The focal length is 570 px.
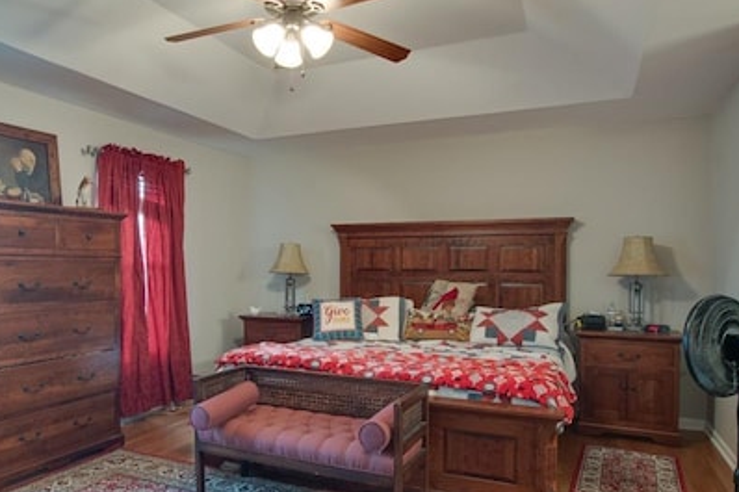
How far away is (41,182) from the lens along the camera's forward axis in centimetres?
366

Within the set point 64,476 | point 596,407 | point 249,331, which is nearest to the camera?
point 64,476

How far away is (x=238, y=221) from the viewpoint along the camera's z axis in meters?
5.84

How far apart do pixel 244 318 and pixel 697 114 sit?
13.2 ft

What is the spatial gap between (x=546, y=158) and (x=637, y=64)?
1559 mm

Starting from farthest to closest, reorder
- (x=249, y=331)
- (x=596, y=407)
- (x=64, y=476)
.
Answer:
(x=249, y=331) → (x=596, y=407) → (x=64, y=476)

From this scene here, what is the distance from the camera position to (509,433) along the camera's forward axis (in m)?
2.85

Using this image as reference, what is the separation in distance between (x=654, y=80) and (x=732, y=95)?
609 mm

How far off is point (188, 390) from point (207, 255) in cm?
131

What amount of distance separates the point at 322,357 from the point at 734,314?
2.08 meters

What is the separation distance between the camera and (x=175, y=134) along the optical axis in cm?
491

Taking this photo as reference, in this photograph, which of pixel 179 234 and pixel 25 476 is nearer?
pixel 25 476

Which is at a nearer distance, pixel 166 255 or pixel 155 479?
pixel 155 479

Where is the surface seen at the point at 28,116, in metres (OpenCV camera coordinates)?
(-2.30, -0.87, 3.63)

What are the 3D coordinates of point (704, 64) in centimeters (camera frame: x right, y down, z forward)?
(188, -102, 346)

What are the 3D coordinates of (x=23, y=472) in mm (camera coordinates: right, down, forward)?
(-1983, 1297, 2997)

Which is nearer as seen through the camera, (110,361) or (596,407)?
(110,361)

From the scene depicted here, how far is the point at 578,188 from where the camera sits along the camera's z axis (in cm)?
491

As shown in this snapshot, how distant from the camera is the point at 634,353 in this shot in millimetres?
4257

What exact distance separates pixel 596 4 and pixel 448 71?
4.43 ft

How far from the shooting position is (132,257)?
4.33 metres

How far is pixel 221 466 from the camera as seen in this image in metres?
3.39

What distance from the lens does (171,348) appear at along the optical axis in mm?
4718
